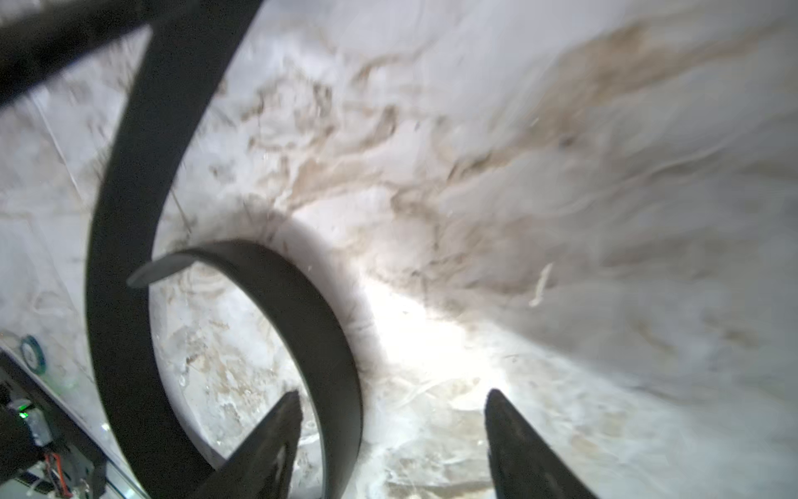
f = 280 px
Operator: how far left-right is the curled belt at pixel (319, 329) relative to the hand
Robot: Left: 4 cm
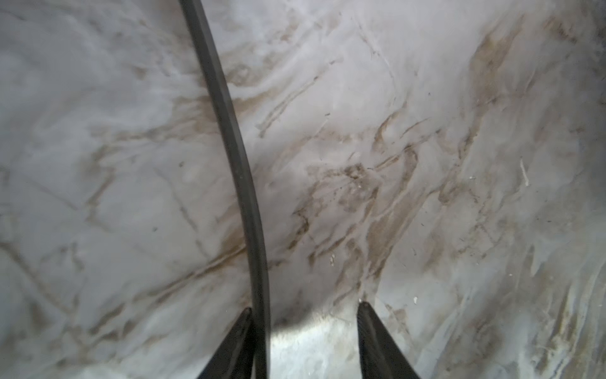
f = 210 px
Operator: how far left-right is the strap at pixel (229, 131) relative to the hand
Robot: Left: 3 cm
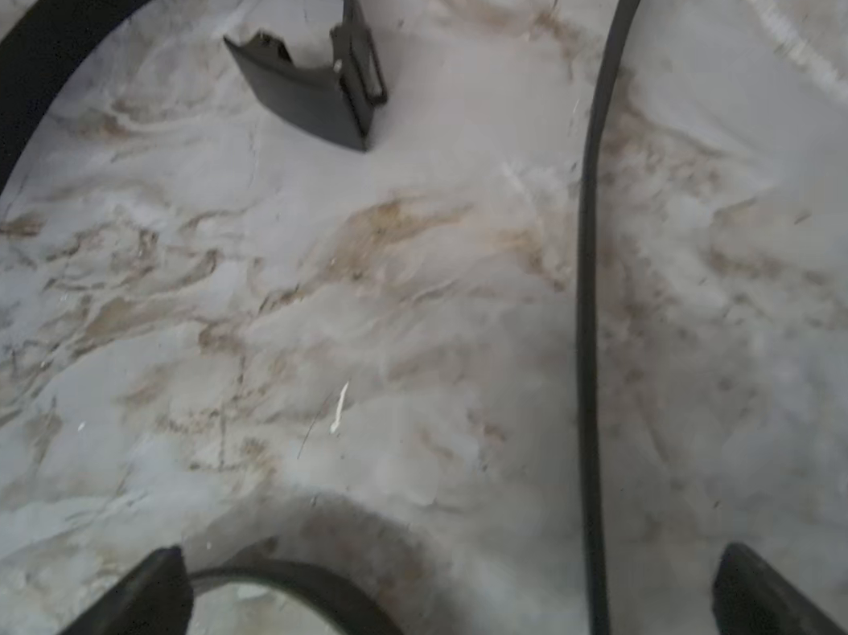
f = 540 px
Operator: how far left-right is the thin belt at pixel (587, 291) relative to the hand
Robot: Right: 5 cm
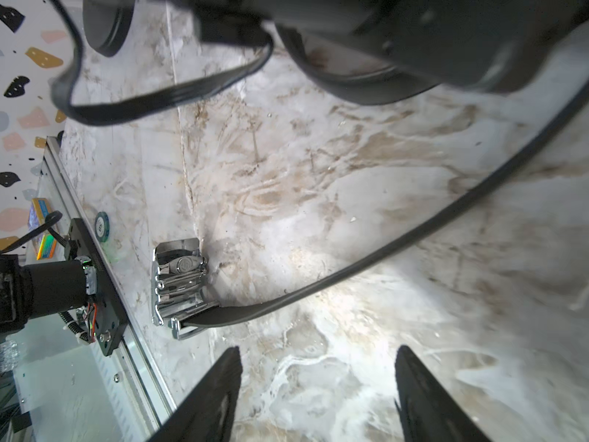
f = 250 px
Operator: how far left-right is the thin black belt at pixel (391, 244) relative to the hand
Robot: Right: 4 cm
